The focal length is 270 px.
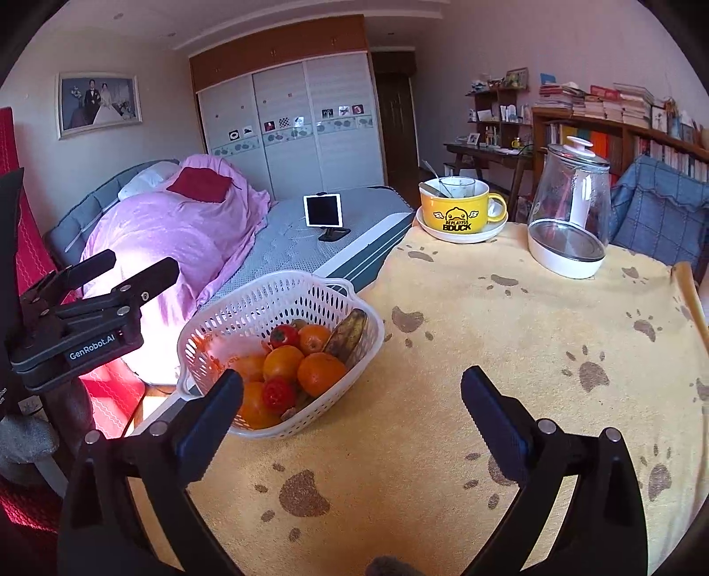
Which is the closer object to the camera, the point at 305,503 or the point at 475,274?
the point at 305,503

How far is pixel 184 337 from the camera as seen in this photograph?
0.747 feet

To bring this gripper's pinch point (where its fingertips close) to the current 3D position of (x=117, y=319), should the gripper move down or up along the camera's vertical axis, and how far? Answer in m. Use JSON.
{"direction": "up", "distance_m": 0.024}

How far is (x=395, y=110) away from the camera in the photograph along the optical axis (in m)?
4.409

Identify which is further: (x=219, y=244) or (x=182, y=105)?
(x=182, y=105)

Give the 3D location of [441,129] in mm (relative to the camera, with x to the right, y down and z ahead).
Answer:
(1352, -2464, 3455)

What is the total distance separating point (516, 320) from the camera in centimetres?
28.1

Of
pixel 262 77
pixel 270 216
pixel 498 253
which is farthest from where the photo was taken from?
pixel 262 77

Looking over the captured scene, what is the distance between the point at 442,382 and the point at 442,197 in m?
0.313

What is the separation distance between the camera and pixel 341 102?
288.8 centimetres

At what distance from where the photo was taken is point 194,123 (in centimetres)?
270.3

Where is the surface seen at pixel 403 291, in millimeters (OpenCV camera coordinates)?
(68, -1, 359)

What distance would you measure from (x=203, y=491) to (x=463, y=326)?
1.054 ft

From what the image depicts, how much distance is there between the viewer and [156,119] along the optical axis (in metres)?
1.899

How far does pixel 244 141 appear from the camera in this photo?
10.062 feet

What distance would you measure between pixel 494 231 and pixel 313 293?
0.330 m

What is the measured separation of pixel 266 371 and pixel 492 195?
45.9 centimetres

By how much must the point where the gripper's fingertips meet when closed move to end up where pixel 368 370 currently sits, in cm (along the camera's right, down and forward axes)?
(1.6, 4.4, 14.1)

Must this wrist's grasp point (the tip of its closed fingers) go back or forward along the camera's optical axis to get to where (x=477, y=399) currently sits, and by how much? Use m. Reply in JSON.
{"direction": "back", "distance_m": 0.036}

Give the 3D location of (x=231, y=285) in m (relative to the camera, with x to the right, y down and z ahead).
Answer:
(-0.541, -0.031, 1.148)

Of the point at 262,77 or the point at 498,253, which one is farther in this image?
the point at 262,77

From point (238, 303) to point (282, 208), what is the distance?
2.071m

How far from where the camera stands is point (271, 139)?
3108mm

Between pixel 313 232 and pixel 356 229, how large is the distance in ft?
0.829

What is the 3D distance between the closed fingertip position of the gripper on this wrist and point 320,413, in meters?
0.100

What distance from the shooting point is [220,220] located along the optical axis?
4.480 ft

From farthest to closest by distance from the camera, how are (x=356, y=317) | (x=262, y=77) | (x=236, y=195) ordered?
1. (x=262, y=77)
2. (x=236, y=195)
3. (x=356, y=317)
